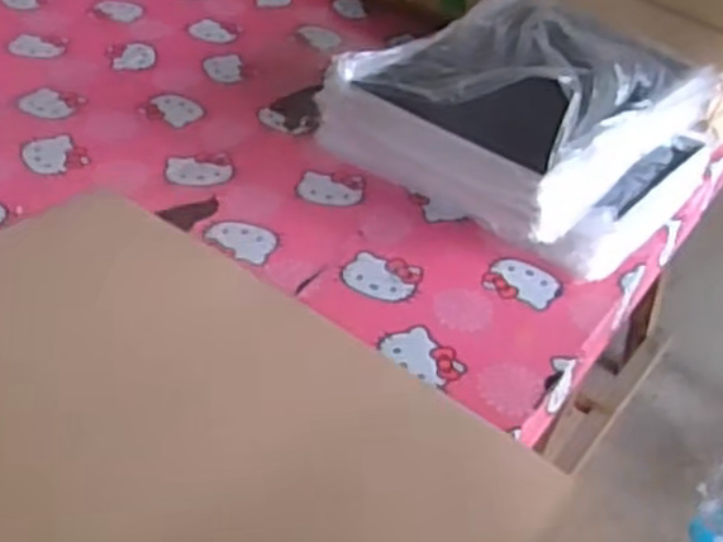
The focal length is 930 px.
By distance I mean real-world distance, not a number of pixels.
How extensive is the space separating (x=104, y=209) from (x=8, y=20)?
549 mm

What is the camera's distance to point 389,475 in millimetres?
768

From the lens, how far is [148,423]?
0.744m

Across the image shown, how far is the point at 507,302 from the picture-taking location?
1007mm

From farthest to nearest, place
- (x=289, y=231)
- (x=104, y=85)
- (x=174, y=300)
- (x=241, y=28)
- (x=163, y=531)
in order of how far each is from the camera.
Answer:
1. (x=241, y=28)
2. (x=104, y=85)
3. (x=289, y=231)
4. (x=174, y=300)
5. (x=163, y=531)

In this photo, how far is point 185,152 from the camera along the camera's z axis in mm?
1162

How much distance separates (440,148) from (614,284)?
0.246 metres

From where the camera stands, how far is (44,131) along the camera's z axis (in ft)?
3.802

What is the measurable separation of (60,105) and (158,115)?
0.128 metres

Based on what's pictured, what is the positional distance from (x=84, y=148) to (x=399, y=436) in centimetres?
58.3

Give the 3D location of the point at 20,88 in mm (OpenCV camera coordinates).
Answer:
(-457, -246, 1235)

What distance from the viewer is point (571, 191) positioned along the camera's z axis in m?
0.985

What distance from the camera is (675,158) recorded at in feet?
3.785

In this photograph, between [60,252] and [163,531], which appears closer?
[163,531]

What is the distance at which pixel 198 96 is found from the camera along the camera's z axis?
1.277 meters

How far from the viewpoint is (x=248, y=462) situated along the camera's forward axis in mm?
728

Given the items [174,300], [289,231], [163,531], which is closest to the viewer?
[163,531]

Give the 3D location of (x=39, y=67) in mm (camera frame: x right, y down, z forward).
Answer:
(-451, -285, 1291)

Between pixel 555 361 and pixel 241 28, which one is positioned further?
pixel 241 28

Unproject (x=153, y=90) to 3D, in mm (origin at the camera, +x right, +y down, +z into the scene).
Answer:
(-287, -249, 1274)

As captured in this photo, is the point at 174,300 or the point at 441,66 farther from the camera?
the point at 441,66

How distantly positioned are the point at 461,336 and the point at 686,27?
561 millimetres

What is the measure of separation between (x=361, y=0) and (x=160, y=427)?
41.38 inches
